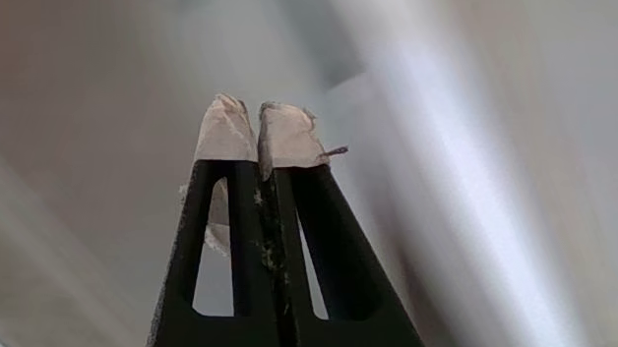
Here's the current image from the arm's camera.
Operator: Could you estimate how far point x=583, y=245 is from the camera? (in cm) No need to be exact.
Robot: 79 centimetres.
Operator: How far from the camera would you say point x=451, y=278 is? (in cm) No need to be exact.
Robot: 94 centimetres.
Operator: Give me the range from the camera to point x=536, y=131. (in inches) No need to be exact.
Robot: 27 inches.
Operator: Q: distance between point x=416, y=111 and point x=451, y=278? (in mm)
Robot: 278 millimetres.
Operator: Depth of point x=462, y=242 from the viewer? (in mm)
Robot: 921 millimetres.
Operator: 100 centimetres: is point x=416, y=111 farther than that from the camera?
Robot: No.
